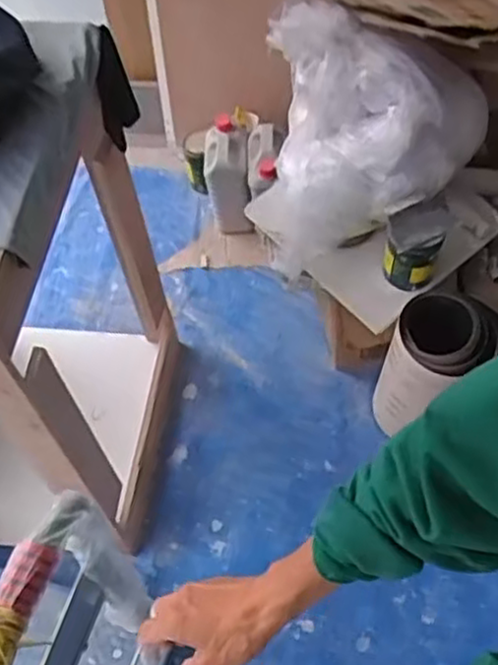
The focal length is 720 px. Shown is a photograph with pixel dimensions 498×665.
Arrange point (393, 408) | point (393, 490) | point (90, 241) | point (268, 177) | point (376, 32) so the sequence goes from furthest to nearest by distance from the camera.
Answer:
point (90, 241), point (268, 177), point (393, 408), point (376, 32), point (393, 490)

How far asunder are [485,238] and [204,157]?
814mm

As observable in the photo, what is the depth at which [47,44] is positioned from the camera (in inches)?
45.76

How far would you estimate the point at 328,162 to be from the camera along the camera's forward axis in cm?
146.7

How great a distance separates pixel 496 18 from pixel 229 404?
0.947 m

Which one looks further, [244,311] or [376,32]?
[244,311]

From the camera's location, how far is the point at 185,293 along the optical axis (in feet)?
6.377

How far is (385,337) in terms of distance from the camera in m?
1.564

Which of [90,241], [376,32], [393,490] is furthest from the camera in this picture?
[90,241]

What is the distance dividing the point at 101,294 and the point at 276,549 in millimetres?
860

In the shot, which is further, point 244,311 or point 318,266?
point 244,311

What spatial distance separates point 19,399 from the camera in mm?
1027

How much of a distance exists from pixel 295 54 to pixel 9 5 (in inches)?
46.66

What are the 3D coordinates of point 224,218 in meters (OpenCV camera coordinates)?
(-0.057, -0.286, 1.983)

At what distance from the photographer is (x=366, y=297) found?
1.496m

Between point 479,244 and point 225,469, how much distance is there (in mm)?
736

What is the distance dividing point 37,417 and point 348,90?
2.797ft

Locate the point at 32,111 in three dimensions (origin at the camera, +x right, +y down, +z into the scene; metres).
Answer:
(-0.295, -0.295, 1.105)

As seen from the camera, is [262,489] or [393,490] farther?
[262,489]

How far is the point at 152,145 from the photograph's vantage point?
2237mm

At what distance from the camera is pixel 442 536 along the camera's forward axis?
444 mm

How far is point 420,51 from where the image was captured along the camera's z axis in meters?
1.410

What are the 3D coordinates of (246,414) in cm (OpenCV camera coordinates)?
(-0.5, 19.4, 169.1)
